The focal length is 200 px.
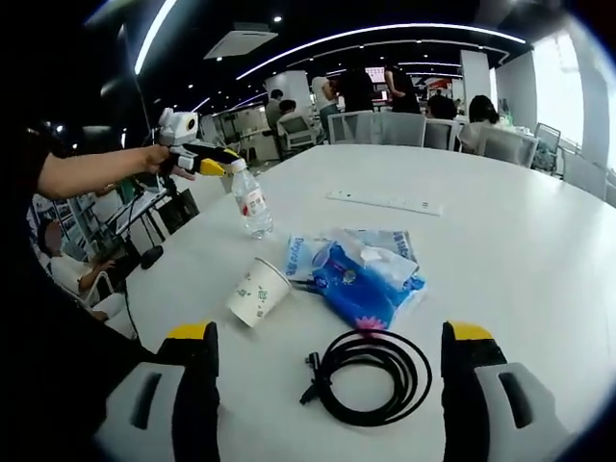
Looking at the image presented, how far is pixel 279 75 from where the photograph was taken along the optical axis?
413.3cm

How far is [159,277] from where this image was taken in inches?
15.94

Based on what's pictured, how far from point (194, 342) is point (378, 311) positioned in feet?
0.67

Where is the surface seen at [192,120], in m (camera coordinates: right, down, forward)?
(-0.249, -0.220, 0.284)

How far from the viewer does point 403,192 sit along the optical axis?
0.52 m

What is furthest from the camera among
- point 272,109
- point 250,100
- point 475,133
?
point 250,100

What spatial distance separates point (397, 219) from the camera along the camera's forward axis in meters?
0.42

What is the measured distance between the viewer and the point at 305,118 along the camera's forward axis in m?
2.75

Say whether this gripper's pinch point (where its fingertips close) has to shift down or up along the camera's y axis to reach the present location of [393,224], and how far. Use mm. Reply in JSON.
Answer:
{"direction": "up", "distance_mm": 78}

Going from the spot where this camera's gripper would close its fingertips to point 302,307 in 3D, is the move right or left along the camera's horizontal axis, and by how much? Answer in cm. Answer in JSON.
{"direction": "left", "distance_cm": 4.2}

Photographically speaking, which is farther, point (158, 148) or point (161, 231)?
point (161, 231)

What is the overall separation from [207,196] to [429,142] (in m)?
2.24

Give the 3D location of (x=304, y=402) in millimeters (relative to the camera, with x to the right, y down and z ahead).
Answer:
(-21, 186, 169)

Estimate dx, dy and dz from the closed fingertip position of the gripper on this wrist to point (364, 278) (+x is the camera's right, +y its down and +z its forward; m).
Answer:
(0.041, -0.001, 0.124)

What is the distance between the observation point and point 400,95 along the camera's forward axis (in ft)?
5.92

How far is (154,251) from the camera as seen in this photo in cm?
48.3

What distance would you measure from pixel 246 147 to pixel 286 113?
6.874 feet

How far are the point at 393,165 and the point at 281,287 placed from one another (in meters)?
0.64

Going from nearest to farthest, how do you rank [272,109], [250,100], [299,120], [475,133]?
1. [475,133]
2. [299,120]
3. [272,109]
4. [250,100]

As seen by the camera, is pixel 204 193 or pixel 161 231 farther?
pixel 204 193

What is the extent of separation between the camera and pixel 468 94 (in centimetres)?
304.1

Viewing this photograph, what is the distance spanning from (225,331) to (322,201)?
0.40 m

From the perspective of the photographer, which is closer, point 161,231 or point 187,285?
point 187,285

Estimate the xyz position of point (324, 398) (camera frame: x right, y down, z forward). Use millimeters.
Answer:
(2, 172, 163)

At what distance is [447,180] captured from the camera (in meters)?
0.54

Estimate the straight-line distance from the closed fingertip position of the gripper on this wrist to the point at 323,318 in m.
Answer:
0.15

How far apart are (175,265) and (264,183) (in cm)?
48.1
